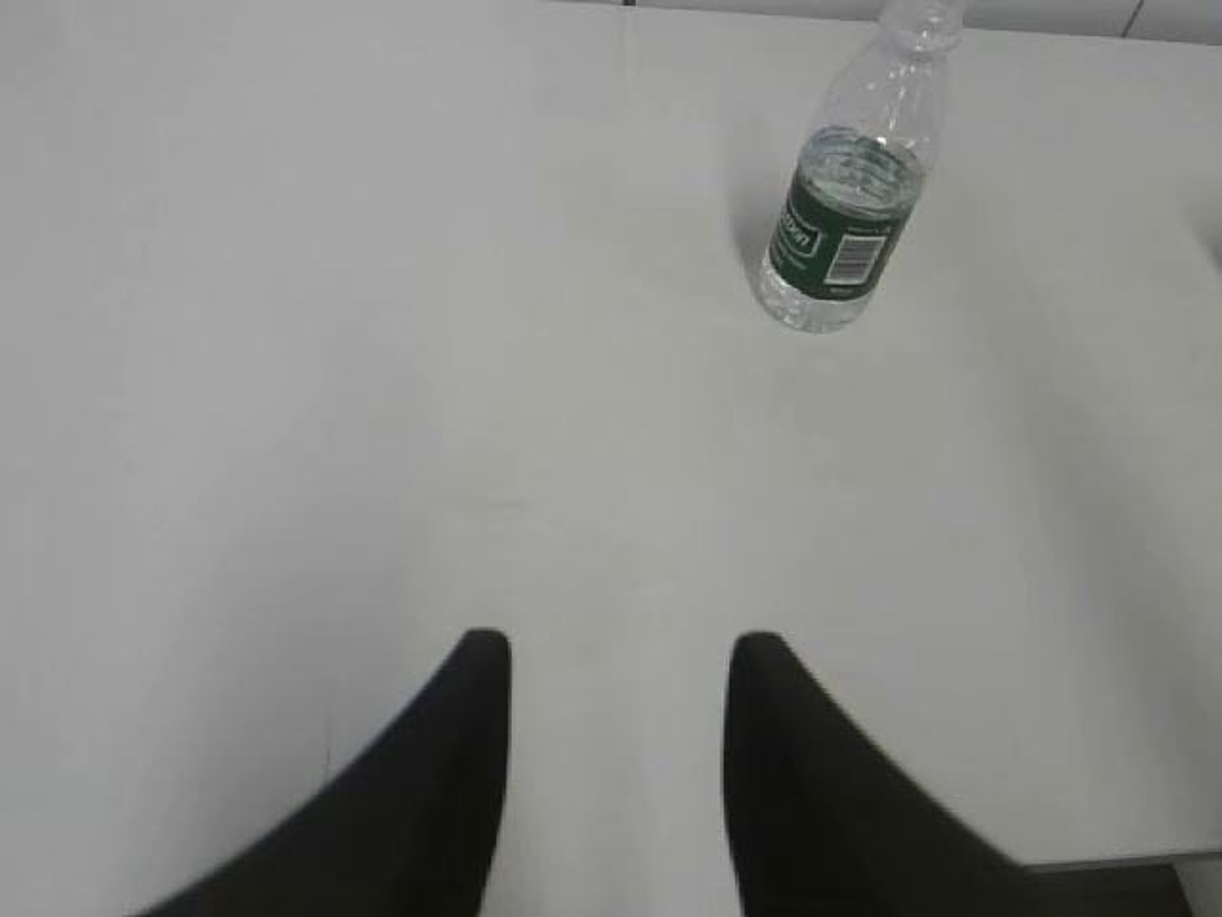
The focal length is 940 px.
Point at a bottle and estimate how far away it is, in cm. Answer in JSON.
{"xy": [841, 216], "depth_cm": 42.2}
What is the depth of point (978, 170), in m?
0.588
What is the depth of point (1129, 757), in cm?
35.4
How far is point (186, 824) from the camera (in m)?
0.303
